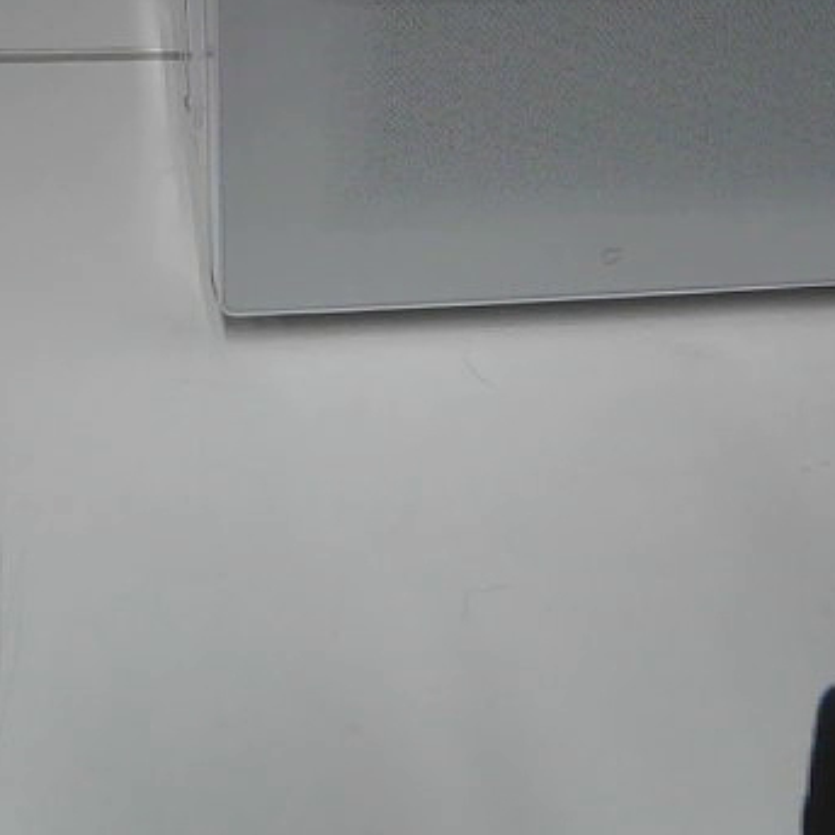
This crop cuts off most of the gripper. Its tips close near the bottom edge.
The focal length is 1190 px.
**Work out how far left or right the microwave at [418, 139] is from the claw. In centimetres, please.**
right by 3.6 centimetres

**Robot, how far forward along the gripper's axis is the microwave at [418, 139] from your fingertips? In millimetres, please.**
about 388 millimetres

